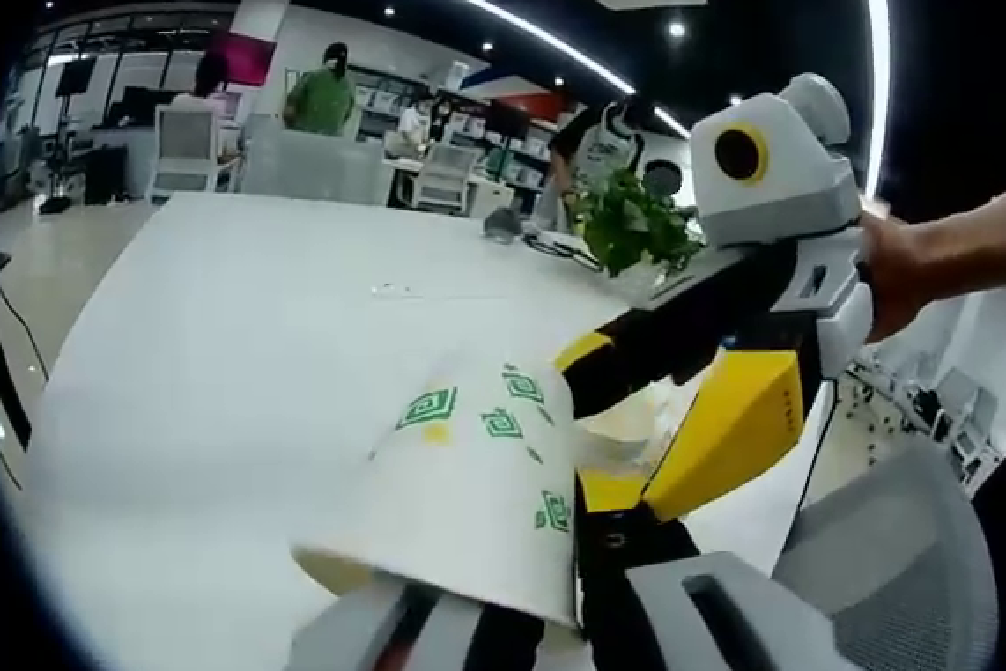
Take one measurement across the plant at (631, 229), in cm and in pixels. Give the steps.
Real size ~ 23.5 cm
Edges: (592, 254), (672, 205)
Size in pixels = sqrt((672 - 592)**2 + (254 - 205)**2) = 94 px
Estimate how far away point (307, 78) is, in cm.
157.8
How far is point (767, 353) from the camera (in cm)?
8.5
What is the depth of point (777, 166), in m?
0.129
